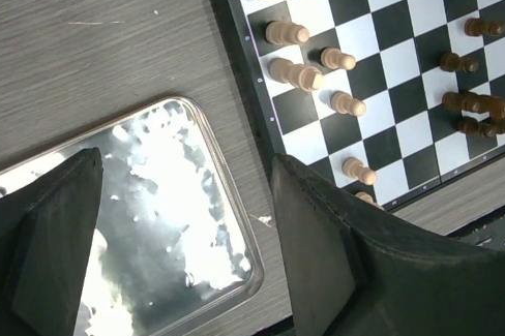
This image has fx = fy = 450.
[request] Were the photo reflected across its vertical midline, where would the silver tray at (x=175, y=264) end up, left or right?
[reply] right
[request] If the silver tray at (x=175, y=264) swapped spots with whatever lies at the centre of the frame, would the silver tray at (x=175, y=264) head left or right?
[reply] right
